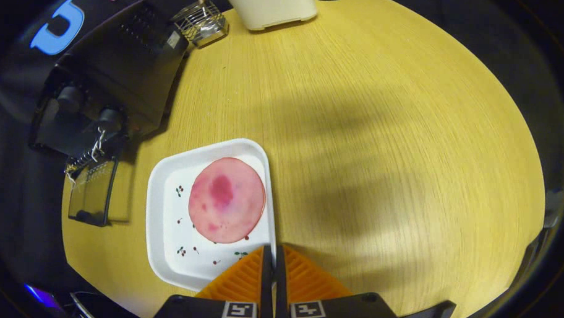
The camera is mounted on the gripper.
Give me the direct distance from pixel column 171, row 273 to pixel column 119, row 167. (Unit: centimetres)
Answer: about 24.4cm
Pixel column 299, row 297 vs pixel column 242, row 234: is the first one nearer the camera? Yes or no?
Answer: yes
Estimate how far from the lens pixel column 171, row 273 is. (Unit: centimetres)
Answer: about 16.4cm
